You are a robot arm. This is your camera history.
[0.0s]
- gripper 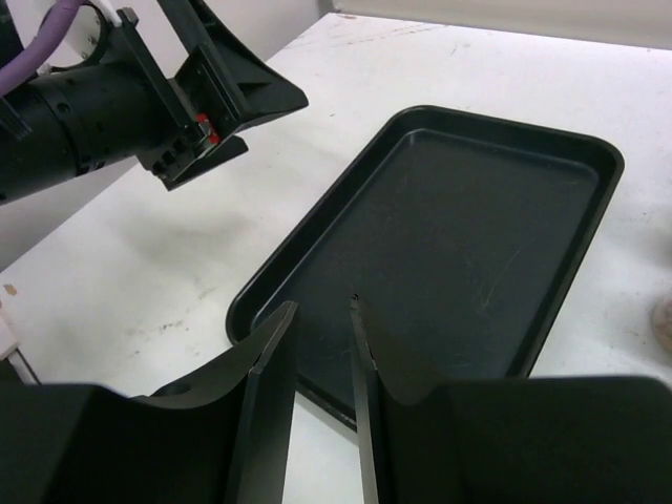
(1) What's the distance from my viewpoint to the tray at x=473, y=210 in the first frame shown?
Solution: 15.7 in
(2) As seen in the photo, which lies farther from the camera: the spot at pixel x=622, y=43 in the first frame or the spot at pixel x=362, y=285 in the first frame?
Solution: the spot at pixel x=622, y=43 in the first frame
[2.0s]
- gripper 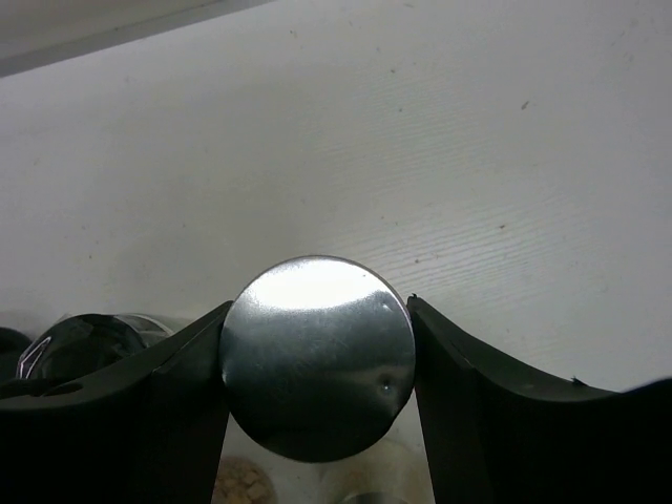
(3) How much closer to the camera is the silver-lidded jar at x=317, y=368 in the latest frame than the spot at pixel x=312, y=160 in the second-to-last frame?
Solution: 15.4 in
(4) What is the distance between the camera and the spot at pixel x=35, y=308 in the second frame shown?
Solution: 11.3 in
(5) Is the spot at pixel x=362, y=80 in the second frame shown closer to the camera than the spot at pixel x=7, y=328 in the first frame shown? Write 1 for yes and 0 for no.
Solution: 1
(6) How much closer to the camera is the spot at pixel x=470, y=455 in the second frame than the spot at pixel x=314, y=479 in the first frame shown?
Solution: 8.3 in
